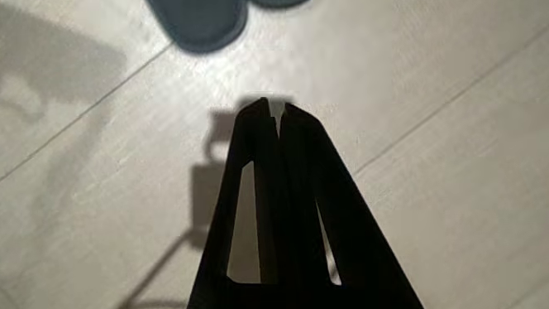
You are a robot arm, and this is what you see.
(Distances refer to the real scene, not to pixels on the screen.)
Find the distance between the point at (173, 147) and the point at (94, 12).
14.3 cm.
Judging from the image, how far is the point at (404, 76) from the point at (170, 305)?
31.2 cm.
What is the depth value of the point at (404, 76)?
50.3 cm.
Please estimate how far the point at (90, 113) lies from the point at (467, 252).
38.5 cm.
